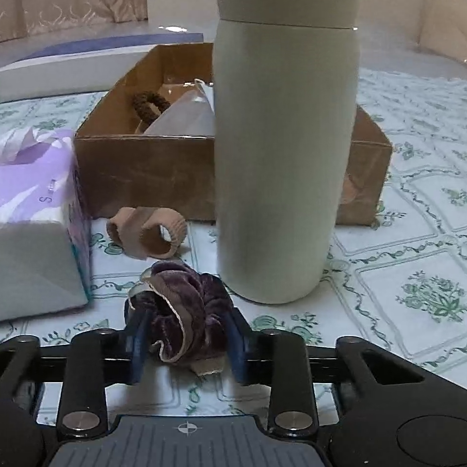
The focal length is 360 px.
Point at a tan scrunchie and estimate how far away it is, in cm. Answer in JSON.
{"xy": [149, 236], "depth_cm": 22.2}
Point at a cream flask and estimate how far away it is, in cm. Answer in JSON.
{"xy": [284, 127], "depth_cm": 13.9}
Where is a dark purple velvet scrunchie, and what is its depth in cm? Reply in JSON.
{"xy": [187, 311], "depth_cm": 12.7}
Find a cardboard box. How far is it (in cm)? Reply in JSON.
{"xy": [149, 170], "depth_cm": 23.2}
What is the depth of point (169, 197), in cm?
24.4
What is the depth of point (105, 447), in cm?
5.1
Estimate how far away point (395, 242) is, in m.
0.224
